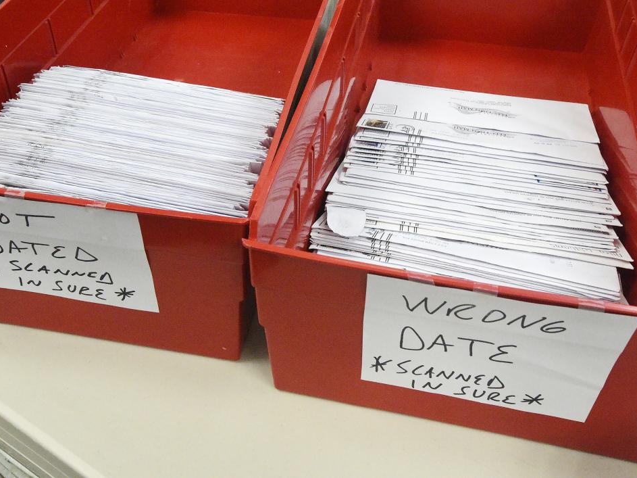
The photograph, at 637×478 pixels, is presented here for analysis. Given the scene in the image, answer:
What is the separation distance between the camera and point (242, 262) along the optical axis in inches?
22.3

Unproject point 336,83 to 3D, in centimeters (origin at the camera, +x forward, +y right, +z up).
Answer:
(83, 3, 22)

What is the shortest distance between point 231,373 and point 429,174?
1.23 feet

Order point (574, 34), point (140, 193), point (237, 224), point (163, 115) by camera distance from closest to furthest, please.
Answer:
point (237, 224)
point (140, 193)
point (163, 115)
point (574, 34)

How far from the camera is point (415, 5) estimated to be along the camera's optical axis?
117cm

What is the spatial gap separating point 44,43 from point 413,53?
676 mm

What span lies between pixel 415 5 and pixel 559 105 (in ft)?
1.22

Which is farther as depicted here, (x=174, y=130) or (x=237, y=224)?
(x=174, y=130)

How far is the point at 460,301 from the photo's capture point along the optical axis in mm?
498

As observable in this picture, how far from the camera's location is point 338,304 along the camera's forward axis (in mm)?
539

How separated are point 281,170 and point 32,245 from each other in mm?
273

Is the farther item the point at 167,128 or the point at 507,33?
the point at 507,33

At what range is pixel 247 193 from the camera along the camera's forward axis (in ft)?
2.09

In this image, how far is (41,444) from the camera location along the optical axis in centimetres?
61

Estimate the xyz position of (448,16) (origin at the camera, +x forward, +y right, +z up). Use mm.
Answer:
(1178, 260, 443)

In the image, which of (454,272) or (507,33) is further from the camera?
(507,33)

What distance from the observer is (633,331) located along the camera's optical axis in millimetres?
483

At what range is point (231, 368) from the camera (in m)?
0.68

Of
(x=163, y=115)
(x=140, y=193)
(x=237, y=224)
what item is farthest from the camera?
(x=163, y=115)

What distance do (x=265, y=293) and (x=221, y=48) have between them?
2.35ft

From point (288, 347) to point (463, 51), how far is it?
0.82m

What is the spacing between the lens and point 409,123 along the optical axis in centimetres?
90

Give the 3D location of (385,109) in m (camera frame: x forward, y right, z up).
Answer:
(0.93, 0.11, 0.20)
